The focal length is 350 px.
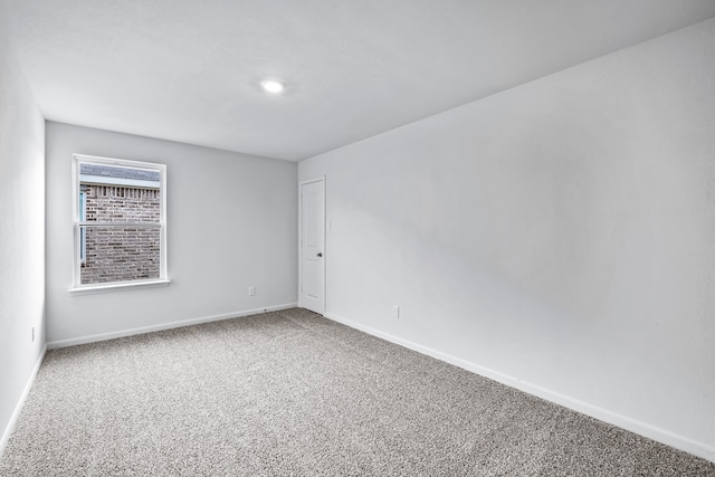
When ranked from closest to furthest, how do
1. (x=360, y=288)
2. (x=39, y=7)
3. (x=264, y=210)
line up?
(x=39, y=7) < (x=360, y=288) < (x=264, y=210)

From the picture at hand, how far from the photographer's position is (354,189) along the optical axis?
14.3 feet

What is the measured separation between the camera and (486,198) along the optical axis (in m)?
2.95

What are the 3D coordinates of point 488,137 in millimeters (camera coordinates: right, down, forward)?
(1096, -839, 2914)

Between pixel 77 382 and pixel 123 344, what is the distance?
0.95 meters

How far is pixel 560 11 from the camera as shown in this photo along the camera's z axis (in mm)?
1799

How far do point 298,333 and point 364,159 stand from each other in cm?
223

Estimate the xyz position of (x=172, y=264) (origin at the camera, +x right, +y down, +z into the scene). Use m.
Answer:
(-2.31, 0.32, 4.36)

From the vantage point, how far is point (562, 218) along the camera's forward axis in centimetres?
246

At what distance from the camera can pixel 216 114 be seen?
3326 millimetres

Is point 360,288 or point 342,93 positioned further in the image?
point 360,288

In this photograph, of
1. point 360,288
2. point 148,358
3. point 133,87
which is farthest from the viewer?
point 360,288

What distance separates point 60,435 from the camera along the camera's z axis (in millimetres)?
2094

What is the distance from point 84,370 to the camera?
306 cm

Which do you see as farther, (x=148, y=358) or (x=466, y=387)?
(x=148, y=358)

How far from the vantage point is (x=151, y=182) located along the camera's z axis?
14.8 feet

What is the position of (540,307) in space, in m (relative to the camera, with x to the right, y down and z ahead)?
(1.35, 0.51, 2.59)

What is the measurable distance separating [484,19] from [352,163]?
104 inches

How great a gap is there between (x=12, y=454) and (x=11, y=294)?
92 cm

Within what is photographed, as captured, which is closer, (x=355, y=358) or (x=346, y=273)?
(x=355, y=358)

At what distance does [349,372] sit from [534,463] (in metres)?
1.55

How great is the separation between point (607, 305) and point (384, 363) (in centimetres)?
182

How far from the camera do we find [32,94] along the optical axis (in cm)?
283
